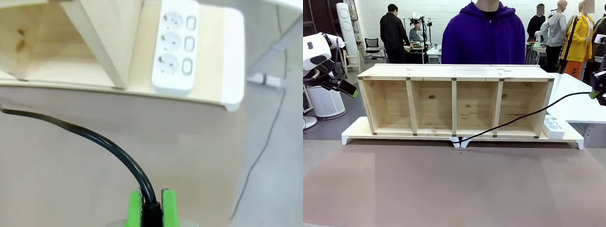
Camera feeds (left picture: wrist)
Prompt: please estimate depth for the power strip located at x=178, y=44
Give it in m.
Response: Roughly 0.412 metres.

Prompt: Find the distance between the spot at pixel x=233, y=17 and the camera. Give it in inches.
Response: It's roughly 18.3 inches from the lens.

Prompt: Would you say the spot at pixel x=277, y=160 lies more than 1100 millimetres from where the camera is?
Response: yes

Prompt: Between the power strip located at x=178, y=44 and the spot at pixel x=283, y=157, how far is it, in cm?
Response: About 126.6 centimetres, straight-line.

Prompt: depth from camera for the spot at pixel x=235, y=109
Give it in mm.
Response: 471 millimetres or so.

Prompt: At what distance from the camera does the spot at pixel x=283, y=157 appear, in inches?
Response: 53.5 inches, roughly.

